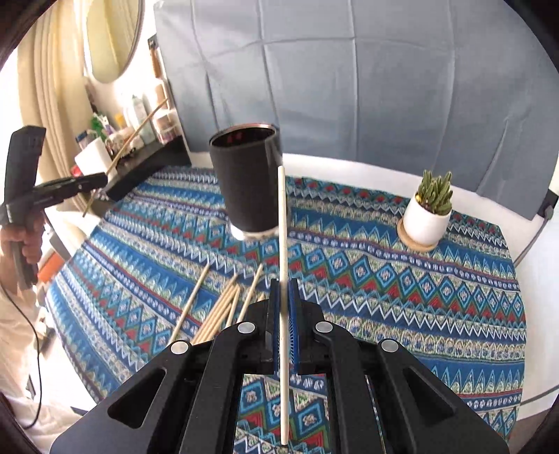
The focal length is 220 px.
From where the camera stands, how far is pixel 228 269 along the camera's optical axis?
32.2cm

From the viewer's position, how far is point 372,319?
0.789 feet

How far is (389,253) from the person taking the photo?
1.016 feet

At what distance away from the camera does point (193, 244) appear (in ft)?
1.21

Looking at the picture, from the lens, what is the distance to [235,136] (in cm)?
32.0

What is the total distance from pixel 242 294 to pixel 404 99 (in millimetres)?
479

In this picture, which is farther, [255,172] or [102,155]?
[102,155]

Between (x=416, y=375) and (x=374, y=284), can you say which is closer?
(x=416, y=375)

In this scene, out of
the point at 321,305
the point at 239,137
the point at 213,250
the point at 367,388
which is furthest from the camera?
the point at 213,250

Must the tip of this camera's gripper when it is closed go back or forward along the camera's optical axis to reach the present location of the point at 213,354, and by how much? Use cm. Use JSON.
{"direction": "back", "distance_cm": 6.6}

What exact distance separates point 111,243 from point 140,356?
0.31m

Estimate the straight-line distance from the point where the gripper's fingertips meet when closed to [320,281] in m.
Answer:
0.17

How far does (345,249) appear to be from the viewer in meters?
0.32

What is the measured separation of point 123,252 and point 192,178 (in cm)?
27.4

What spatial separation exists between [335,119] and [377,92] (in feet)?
0.40

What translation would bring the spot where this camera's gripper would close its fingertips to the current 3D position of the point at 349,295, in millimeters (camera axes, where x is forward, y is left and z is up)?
(141, -94, -49)

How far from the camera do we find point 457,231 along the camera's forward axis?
0.31 metres

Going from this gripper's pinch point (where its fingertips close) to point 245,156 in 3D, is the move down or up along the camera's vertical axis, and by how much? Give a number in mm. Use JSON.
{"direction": "up", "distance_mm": 131}

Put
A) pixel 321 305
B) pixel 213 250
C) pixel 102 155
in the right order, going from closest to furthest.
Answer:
pixel 321 305 < pixel 213 250 < pixel 102 155

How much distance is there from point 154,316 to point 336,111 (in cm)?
53.5

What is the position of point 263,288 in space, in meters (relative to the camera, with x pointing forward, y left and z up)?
(0.294, 0.021, -0.079)

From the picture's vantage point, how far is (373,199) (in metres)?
0.40

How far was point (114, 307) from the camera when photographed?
28.3 cm

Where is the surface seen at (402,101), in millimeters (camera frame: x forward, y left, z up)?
(333, -257, 271)

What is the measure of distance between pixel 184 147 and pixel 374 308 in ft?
2.56

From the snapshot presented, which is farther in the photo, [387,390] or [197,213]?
[197,213]

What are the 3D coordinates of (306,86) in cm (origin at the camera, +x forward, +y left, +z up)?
(40.4, -6.3, 33.0)
